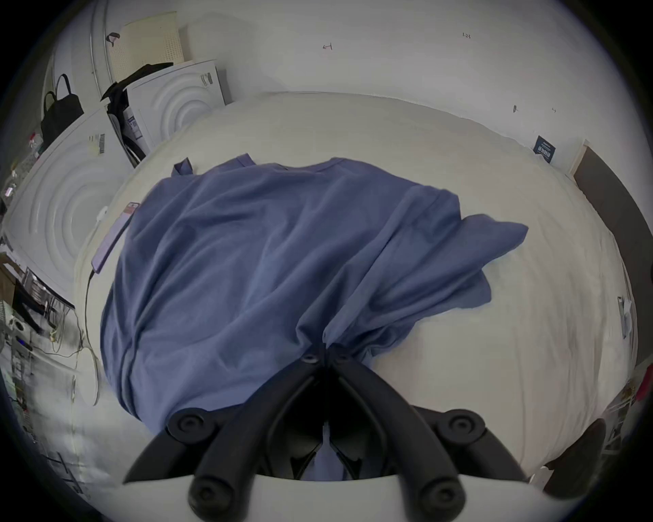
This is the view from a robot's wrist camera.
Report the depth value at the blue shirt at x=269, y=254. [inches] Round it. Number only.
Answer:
7
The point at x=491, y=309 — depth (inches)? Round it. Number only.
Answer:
6
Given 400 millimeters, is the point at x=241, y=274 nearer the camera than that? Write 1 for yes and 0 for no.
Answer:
1
